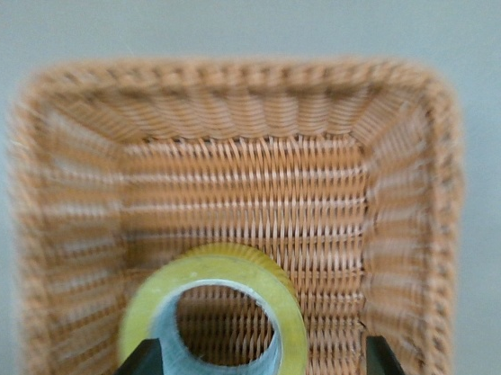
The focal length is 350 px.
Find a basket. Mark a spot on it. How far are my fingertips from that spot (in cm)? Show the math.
Where the fingertips would meet: at (264, 343), depth: about 16.4 cm
Basket: at (322, 165), depth: about 23.9 cm
Forward = object depth - fingertip depth = 23.9 - 16.4 = 7.5 cm
Right of the fingertips: about 3.5 cm
Down from the fingertips: about -9.5 cm
Total distance = sqrt(forward^2 + right^2 + down^2) = sqrt(7.5^2 + 3.5^2 + (-9.5)^2) = 12.6 cm
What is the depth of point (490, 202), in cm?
24.8
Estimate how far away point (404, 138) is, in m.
0.20
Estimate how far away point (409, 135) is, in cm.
20.0
